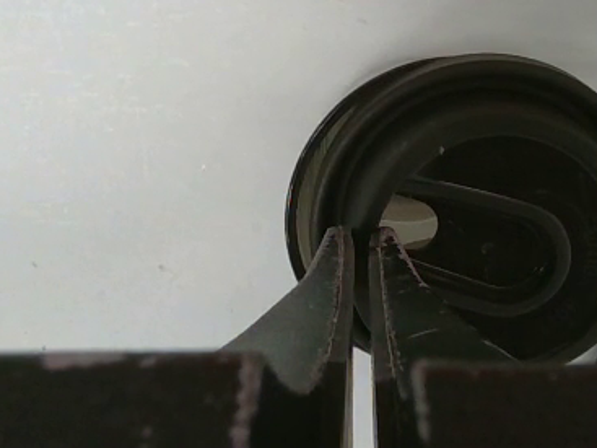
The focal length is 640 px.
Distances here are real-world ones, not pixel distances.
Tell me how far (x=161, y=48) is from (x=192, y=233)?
0.249ft

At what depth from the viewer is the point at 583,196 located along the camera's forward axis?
148mm

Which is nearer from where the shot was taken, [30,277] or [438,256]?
[438,256]

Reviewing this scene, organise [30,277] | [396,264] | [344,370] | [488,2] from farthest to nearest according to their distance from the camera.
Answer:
1. [30,277]
2. [488,2]
3. [396,264]
4. [344,370]

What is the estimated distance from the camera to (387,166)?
142 mm

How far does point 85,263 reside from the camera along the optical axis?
275 millimetres

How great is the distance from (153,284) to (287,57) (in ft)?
0.363

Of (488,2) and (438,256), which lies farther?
(488,2)

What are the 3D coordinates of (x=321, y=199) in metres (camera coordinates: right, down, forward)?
(0.006, -0.006, 0.153)

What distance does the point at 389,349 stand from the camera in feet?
0.265

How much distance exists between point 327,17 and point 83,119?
0.102 metres

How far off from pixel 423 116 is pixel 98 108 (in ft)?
0.495

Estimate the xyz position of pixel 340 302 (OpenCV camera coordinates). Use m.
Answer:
(0.007, 0.012, 0.100)

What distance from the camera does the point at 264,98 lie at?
0.815ft

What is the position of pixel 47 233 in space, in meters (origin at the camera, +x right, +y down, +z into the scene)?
(-0.100, 0.003, 0.270)

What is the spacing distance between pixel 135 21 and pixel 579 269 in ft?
0.583

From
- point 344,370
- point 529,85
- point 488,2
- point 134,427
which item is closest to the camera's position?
point 134,427

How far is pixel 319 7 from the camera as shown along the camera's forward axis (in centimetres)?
23.5

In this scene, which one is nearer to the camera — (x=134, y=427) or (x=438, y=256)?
(x=134, y=427)

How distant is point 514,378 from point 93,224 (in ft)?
0.830

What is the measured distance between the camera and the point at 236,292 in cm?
28.0

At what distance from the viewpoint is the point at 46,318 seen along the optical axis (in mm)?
284

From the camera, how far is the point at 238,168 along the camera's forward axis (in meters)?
0.259
